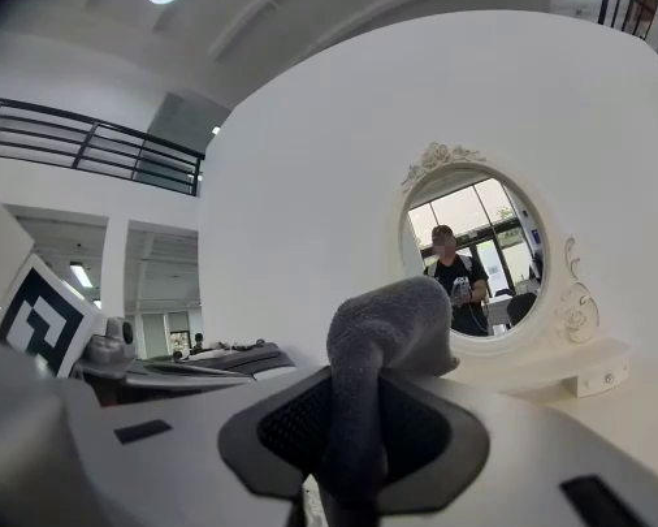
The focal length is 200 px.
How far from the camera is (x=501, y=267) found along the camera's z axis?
0.467 meters

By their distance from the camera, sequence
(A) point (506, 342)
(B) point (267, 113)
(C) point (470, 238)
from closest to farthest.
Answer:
(A) point (506, 342), (C) point (470, 238), (B) point (267, 113)

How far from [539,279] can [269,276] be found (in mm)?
1191

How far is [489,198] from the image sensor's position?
493mm

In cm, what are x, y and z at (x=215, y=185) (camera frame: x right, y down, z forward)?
(-116.1, -78.8, 183.3)

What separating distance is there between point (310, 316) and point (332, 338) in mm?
836

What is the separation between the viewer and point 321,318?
33.96 inches

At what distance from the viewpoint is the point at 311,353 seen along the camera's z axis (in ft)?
2.907

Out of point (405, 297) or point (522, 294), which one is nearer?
point (405, 297)

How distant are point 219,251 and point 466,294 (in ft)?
5.702

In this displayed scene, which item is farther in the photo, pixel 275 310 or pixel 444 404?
pixel 275 310

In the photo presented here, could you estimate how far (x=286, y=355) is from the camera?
0.726m

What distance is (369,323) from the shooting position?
9.7cm

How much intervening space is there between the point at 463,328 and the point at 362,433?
0.603 meters

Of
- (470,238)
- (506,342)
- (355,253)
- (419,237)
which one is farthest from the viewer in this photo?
(355,253)

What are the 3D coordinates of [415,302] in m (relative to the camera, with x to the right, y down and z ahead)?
(0.047, 0.021, 0.100)

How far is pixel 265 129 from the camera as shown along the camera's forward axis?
1.321 metres

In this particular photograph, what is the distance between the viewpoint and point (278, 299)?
3.443 feet

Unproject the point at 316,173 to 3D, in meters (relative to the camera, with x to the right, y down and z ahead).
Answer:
(-0.067, -0.440, 0.930)

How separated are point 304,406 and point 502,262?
0.670m

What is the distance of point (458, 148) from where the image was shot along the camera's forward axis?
517 millimetres

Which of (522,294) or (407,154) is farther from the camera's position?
(407,154)

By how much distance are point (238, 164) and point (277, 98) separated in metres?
0.617
